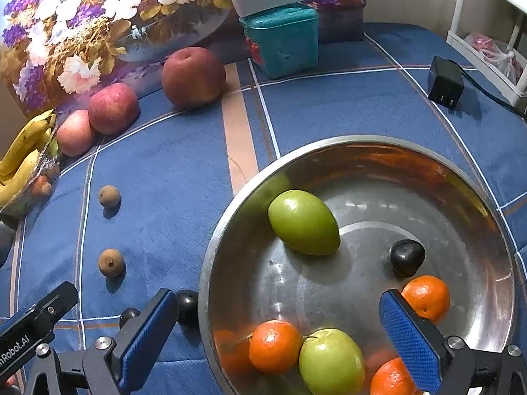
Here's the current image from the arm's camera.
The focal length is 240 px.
### Which side of the orange seen at (274, 344) is the inner side, facing the dark fruit seen at (407, 254), in the image, left or right?
right

### After rotating the image 180 degrees, would the dark fruit seen at (407, 254) be shown lower than the orange seen at (274, 344)?
yes

### Looking from the bottom of the picture upward, is the orange seen at (274, 344) seen earlier than the dark fruit seen at (407, 254)?
yes

### If the dark fruit seen at (407, 254) and the orange seen at (274, 344) traded places in a tray, with the dark fruit seen at (407, 254) moving to where the orange seen at (274, 344) is, which way in the image would the dark fruit seen at (407, 254) move, right or left?
left

